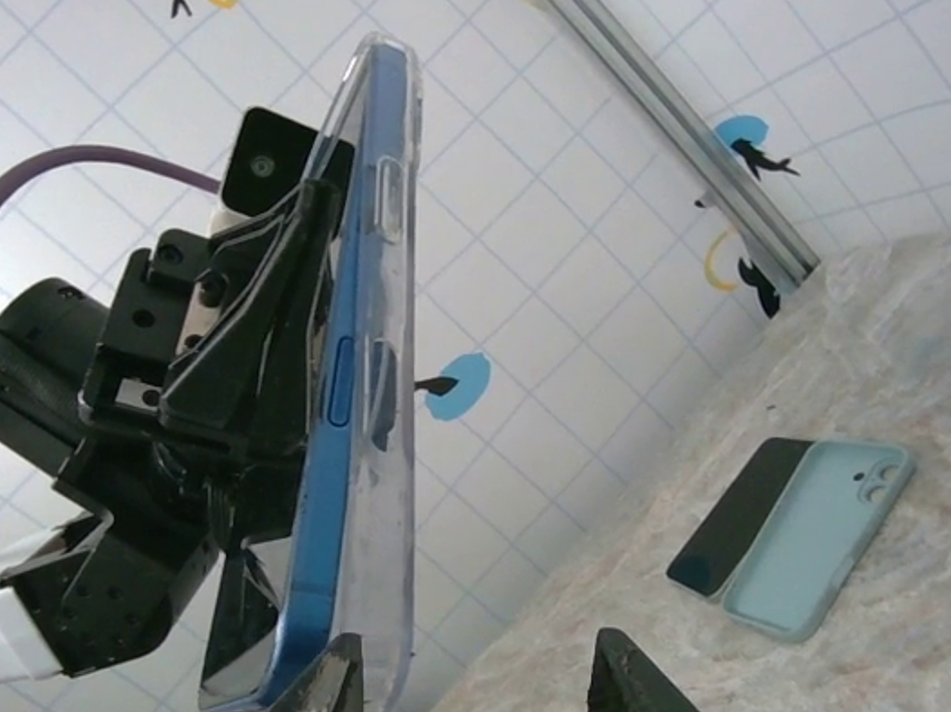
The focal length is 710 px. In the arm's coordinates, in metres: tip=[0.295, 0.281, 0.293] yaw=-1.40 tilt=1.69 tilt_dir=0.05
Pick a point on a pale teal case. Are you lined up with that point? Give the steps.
Pale teal case: at (790, 539)
Going straight down, the gripper lands: below the picture
Offset right in the picture: about 0.035 m
Offset up in the picture: about 0.359 m
Picture right, in the arm's axes = (cos(yaw), sin(yaw)) = (cos(-1.40), sin(-1.40)) = (0.170, -0.985)
Picture up, in the arm's axes = (-sin(yaw), cos(yaw)) = (0.985, 0.170)
Move = offset right * picture right + offset up * picture up = 0.035 * (0.170, -0.985) + 0.359 * (0.985, 0.170) = (0.360, 0.027) m
Target = tip + move = (0.295, 0.281) + (0.360, 0.027) = (0.655, 0.308) m
Distance to move = sqrt(0.360^2 + 0.027^2) = 0.361 m
Lined up (within 0.02 m)? 0.361 >= 0.02, so no
